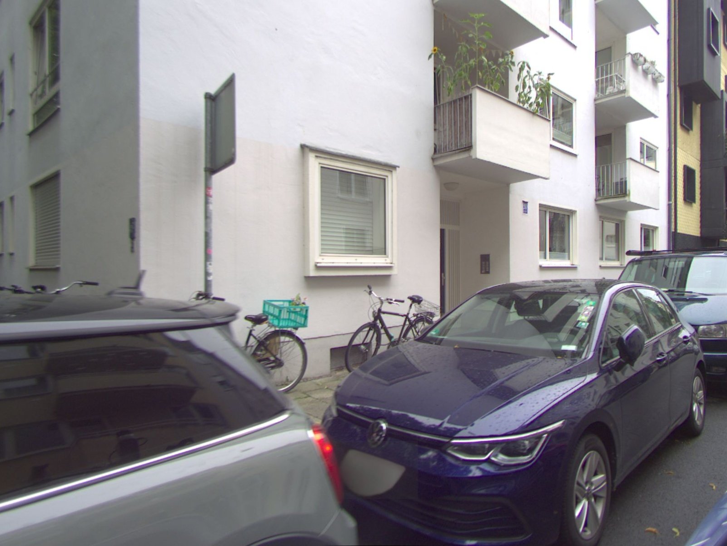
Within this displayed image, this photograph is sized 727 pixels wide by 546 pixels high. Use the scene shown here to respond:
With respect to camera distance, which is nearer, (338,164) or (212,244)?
(212,244)

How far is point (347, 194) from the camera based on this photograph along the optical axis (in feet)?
22.1

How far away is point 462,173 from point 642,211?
940cm

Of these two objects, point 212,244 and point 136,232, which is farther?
point 212,244

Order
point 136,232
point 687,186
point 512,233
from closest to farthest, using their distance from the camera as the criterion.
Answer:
point 136,232, point 512,233, point 687,186

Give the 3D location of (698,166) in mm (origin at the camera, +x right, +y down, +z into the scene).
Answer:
(14084, -4285, 18436)

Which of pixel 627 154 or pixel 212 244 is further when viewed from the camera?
pixel 627 154

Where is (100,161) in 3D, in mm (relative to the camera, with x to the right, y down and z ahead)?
(-3135, -1282, 5493)

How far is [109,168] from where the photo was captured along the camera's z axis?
5.29 meters

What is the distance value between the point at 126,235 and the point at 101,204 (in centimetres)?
93

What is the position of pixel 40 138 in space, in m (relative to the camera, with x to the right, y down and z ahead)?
(-5.25, -2.11, 7.50)

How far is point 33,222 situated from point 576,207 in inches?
453

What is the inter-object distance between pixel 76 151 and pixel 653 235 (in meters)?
17.2

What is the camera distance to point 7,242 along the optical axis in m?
9.36

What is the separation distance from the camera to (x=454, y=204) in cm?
989

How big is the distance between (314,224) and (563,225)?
811 cm

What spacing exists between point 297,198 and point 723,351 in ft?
17.9

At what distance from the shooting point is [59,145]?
6697 mm

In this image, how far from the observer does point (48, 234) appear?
7.43m

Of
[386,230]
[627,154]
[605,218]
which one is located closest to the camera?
[386,230]

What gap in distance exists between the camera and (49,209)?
7418 mm

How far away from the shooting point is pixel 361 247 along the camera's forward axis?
22.6ft

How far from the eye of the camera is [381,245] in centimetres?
697
